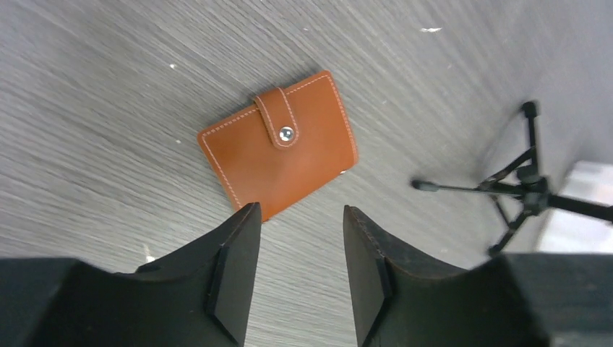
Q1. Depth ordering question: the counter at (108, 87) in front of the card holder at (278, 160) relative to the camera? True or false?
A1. true

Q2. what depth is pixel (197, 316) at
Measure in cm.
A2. about 6.5 cm

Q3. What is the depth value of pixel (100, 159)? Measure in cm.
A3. about 17.9 cm

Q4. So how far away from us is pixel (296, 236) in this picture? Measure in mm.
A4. about 254 mm

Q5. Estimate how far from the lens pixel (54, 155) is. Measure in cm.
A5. about 16.9 cm

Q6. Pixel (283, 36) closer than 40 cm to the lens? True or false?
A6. true

